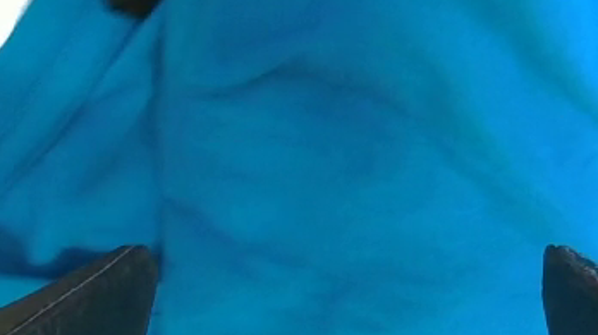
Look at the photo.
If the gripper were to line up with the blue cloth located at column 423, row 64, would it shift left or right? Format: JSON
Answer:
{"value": "right"}
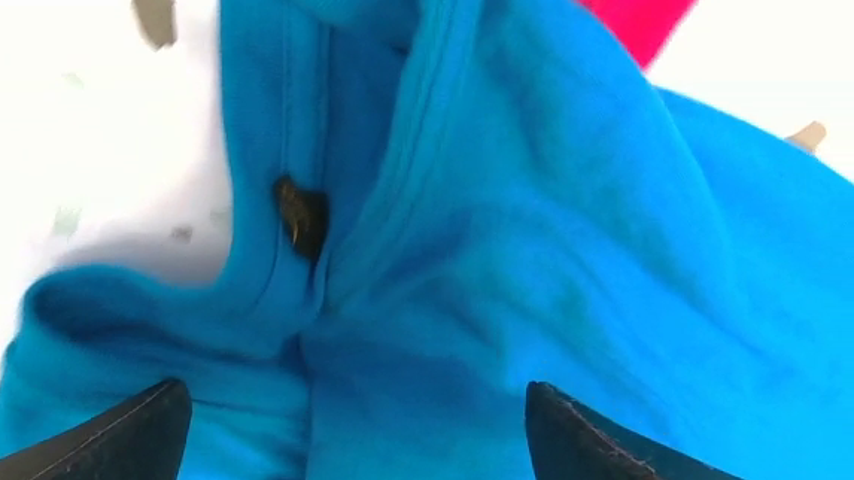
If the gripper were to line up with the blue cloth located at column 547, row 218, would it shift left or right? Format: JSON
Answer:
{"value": "right"}
